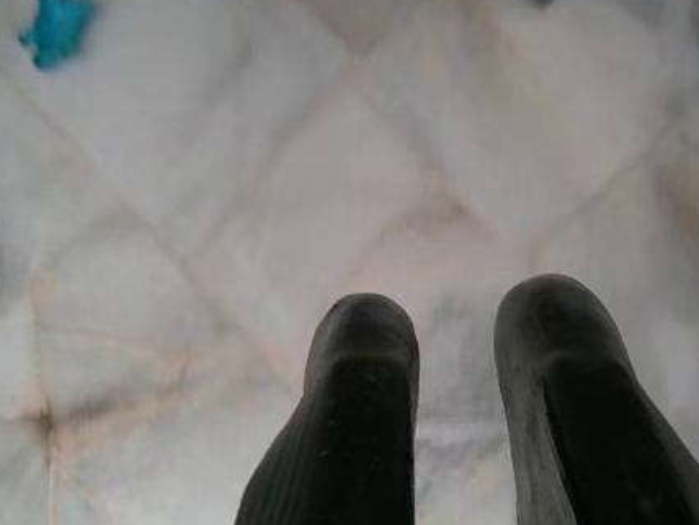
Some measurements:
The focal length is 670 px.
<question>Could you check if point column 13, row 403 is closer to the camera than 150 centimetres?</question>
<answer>Yes.</answer>
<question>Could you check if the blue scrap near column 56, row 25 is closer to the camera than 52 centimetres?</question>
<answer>No.</answer>
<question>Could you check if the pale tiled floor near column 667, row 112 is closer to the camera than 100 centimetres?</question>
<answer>Yes.</answer>
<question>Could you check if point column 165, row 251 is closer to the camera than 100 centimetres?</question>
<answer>Yes.</answer>
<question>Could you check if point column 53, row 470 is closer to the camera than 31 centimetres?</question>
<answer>No.</answer>
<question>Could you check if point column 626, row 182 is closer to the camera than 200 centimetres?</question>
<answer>Yes.</answer>
